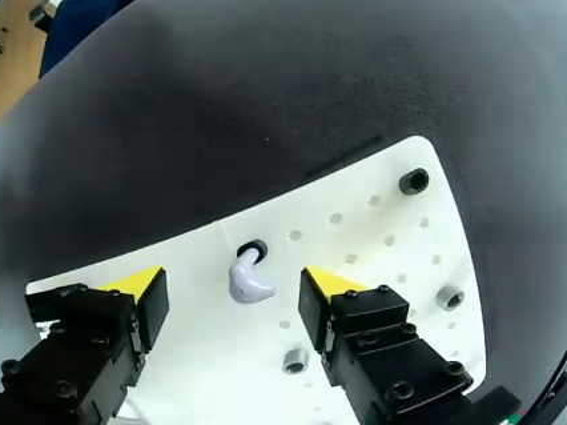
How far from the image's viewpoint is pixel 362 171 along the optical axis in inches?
5.04

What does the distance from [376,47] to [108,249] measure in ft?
0.662

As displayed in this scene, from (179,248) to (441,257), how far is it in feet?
0.436

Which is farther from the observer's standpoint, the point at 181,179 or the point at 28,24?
the point at 28,24

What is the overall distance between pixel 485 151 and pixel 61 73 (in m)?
0.314

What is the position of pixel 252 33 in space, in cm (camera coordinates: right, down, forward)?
(-1.6, -10.4, 14.2)

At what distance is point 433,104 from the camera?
130 mm

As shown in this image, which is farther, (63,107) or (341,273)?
(63,107)

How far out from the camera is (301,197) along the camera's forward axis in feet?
0.432

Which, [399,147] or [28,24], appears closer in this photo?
[399,147]

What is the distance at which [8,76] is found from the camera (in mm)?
1123

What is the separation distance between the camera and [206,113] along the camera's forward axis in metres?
0.144

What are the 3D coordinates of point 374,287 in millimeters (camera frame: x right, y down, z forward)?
(44, 36, 127)

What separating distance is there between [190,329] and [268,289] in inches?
2.57

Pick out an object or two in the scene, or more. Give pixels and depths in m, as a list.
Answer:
- earbud (248, 287): 0.100 m
- board (365, 247): 0.128 m

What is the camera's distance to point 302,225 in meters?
0.131

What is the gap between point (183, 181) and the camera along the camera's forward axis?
0.478 ft

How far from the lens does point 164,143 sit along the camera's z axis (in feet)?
0.484
